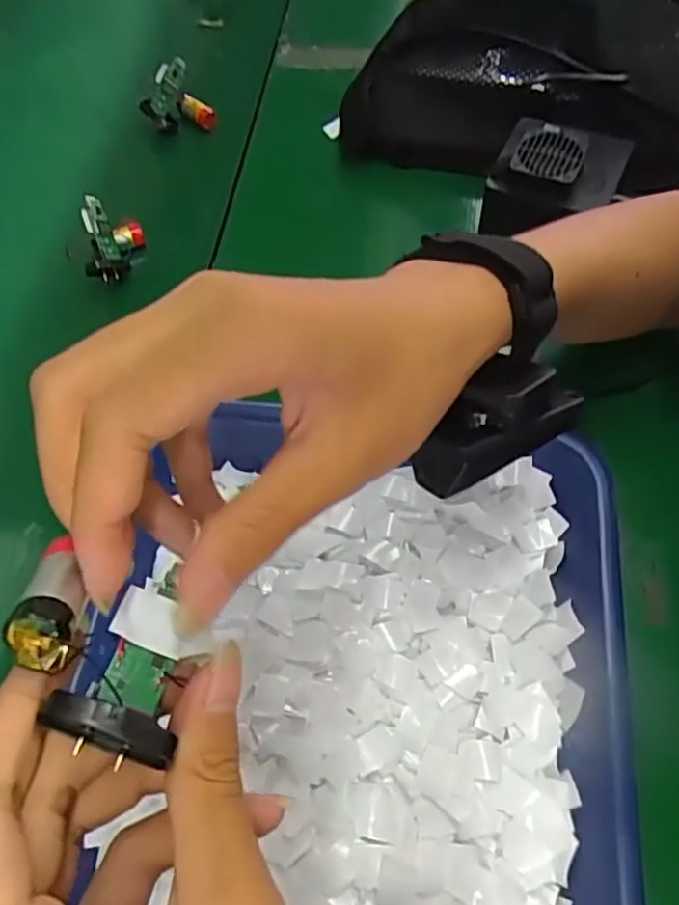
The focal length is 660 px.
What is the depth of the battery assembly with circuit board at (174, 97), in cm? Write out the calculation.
Endpoints: (163, 62), (206, 132)
Physical span ≈ 6.6 cm
Span in the image = √((206 − 163)² + (132 − 62)²) = 82 px
Distance from the camera = focal length × physical span ÷ span in the image = 660 × 6.6 ÷ 82 = 53.1 cm
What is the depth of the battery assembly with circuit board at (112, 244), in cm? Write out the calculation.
Endpoints: (93, 195), (93, 277)
Physical span ≈ 5.7 cm
Span in the image = 277 − 195 = 82 px
Distance from the camera = focal length × physical span ÷ span in the image = 660 × 5.7 ÷ 82 = 45.9 cm
